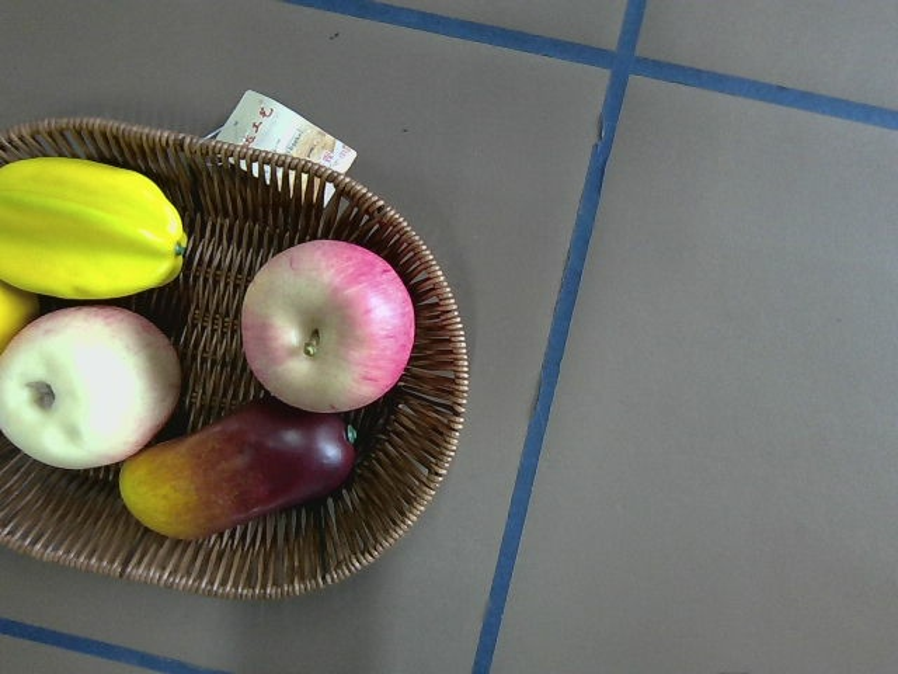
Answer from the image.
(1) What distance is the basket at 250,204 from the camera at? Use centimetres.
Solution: 34.3 centimetres.
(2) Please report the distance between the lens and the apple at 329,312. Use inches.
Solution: 11.1 inches.
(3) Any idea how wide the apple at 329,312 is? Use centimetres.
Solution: 7.7 centimetres.
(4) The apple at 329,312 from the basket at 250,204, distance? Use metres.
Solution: 0.100 metres.
